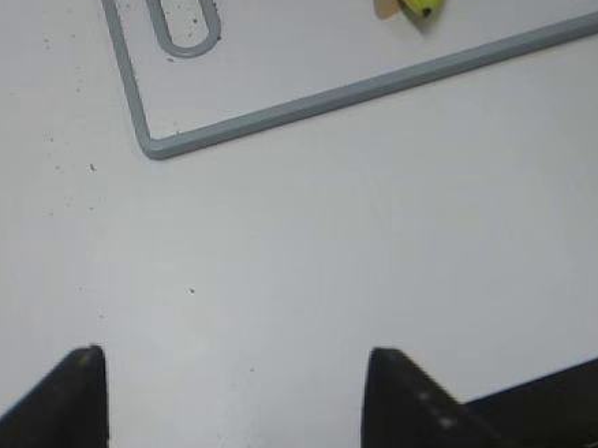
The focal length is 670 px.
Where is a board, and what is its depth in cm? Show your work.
Location: (306, 36)
Opposite edges: (111, 35), (583, 35)
Span in pixels = 583 - 111 = 472 px
Actual span: about 27.7 cm
Distance = focal length * actual span / span in pixels = 670 * 27.7 / 472 = 39.3 cm
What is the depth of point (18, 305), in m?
0.357
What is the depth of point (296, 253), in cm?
35.5
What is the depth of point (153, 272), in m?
0.358
